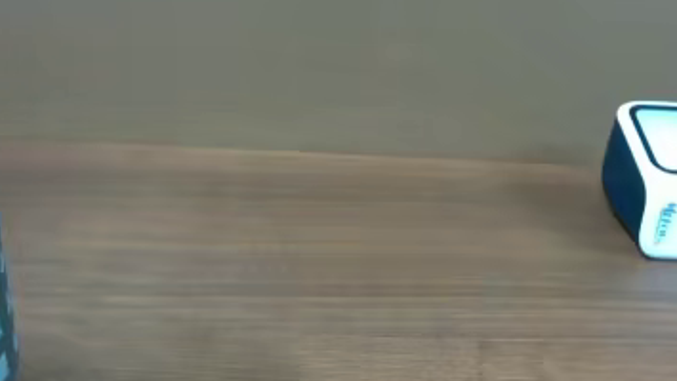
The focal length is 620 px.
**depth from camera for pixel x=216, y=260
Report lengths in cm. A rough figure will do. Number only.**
45

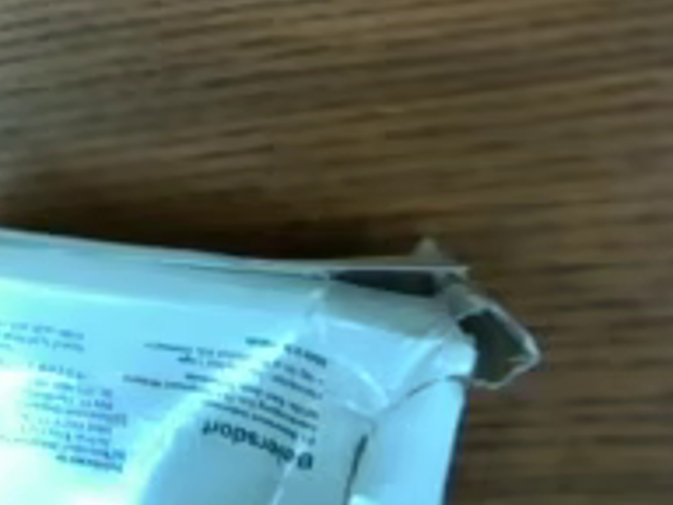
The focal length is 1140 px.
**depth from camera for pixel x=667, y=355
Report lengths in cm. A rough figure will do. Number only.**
17

